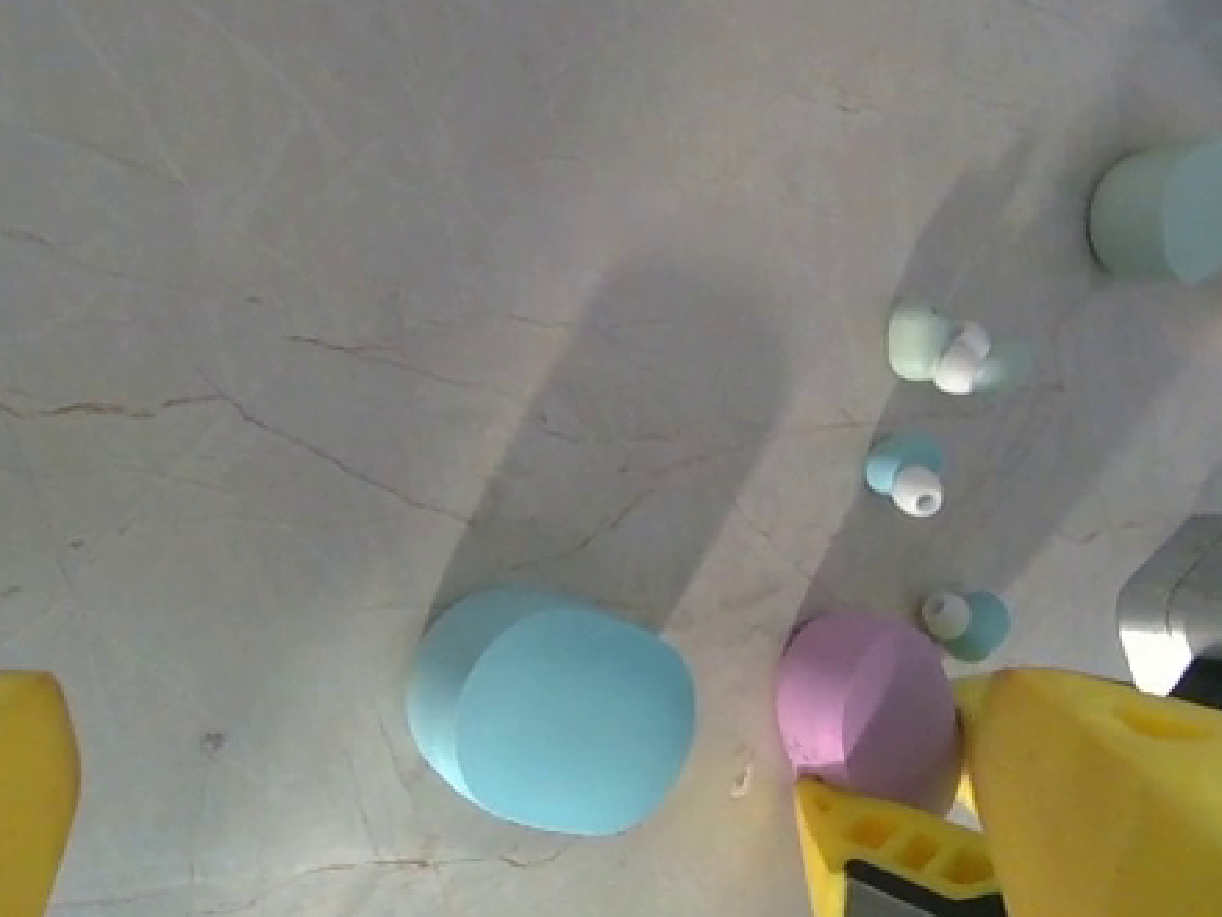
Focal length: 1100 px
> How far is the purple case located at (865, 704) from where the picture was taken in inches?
Its depth is about 9.9 inches.
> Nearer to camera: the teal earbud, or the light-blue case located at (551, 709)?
The light-blue case is closest.
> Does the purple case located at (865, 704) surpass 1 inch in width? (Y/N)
Y
